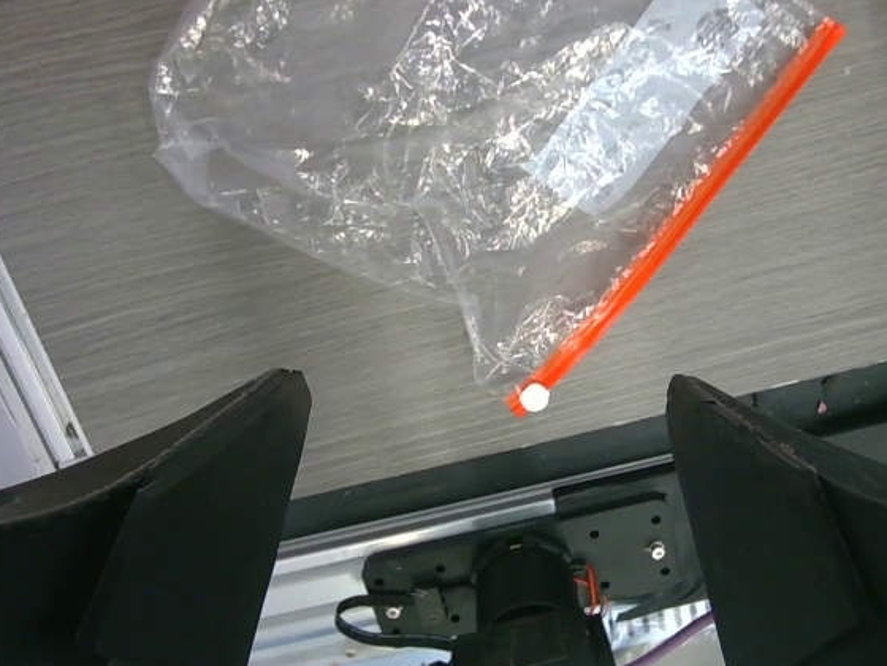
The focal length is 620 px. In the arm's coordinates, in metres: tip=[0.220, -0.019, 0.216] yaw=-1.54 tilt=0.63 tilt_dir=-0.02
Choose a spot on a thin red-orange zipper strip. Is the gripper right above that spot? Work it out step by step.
Thin red-orange zipper strip: at (830, 32)
Going straight down, the gripper lands at: (475, 250)
Gap right in the image ≈ 0.184 m
Gap up in the image ≈ 0.114 m
Image right, in the arm's axes = (cos(yaw), sin(yaw)) = (cos(-1.54), sin(-1.54)) = (0.031, -1.000)
Image up, in the arm's axes = (-sin(yaw), cos(yaw)) = (1.000, 0.031)
Move = gap right × image right + gap up × image up = 0.184 × (0.031, -1.000) + 0.114 × (1.000, 0.031) = (0.120, -0.180) m
Goal = tip + move = (0.220, -0.019) + (0.120, -0.180) = (0.340, -0.199) m
Length of the move = √(0.120² + (-0.180)²) = 0.216 m
Lined up (within 0.02 m)? 0.216 ≥ 0.02, so no
